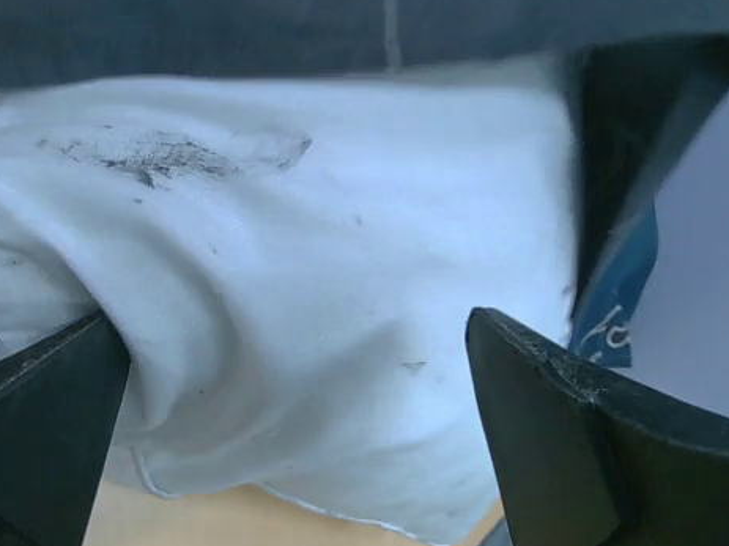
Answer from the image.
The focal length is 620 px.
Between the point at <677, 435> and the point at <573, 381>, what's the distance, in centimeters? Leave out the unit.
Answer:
2.4
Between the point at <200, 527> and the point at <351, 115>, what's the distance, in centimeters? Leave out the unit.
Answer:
21.7
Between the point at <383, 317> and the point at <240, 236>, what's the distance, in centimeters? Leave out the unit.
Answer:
4.6
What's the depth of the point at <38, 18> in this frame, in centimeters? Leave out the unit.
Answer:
13.4
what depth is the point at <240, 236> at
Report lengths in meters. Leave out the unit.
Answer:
0.134
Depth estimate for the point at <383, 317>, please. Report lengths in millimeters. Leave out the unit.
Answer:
160
